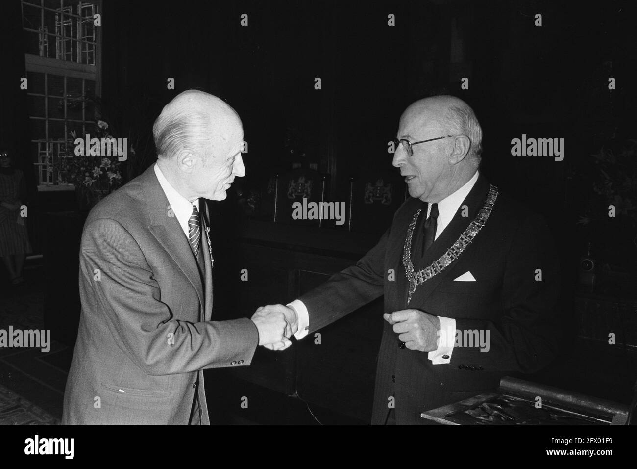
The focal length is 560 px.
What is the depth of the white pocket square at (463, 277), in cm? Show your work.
Endpoints: (454, 279), (475, 279)
Real span ≈ 6.0 cm
Apparent span = 475 − 454 = 21 px
Depth = focal length × real span / apparent span = 560 × 6.0 / 21 = 160.0 cm
